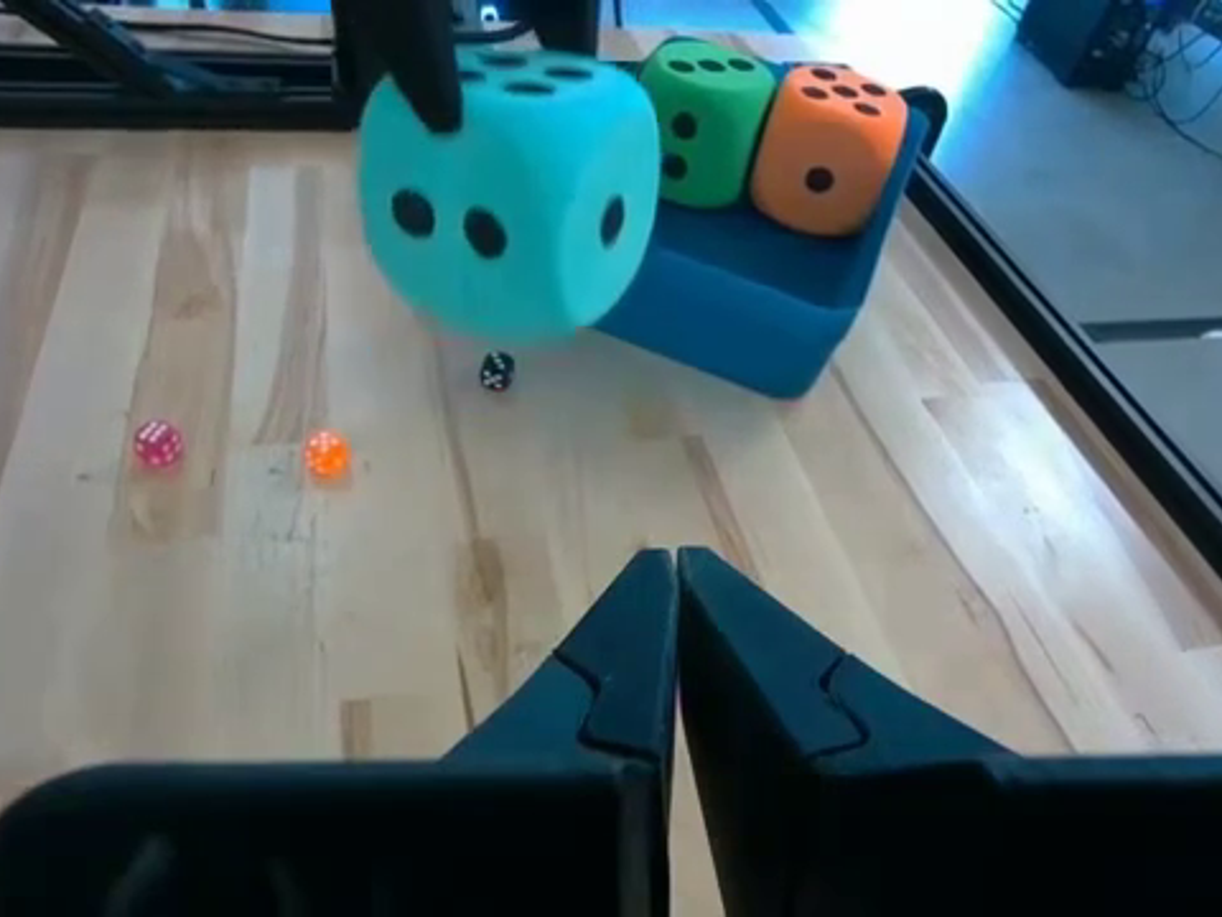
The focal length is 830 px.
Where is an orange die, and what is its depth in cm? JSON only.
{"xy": [833, 128], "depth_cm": 48.6}
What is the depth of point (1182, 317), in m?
2.202
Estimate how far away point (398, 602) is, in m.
0.327
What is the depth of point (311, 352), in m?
0.413
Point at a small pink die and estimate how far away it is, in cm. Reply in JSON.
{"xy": [161, 444], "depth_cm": 35.4}
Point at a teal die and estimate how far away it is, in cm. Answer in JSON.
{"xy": [505, 202], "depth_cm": 25.2}
